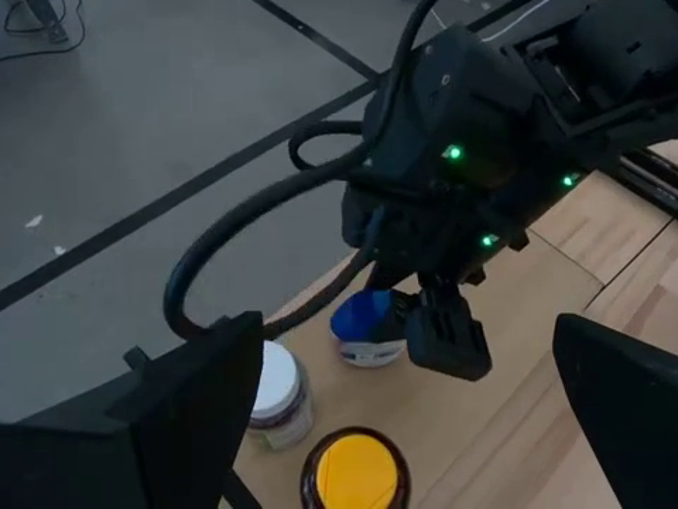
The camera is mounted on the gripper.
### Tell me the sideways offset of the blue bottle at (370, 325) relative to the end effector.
Left: 15 mm

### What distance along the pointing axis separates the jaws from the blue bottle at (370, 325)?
219 mm

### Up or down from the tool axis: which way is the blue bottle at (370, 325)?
Down

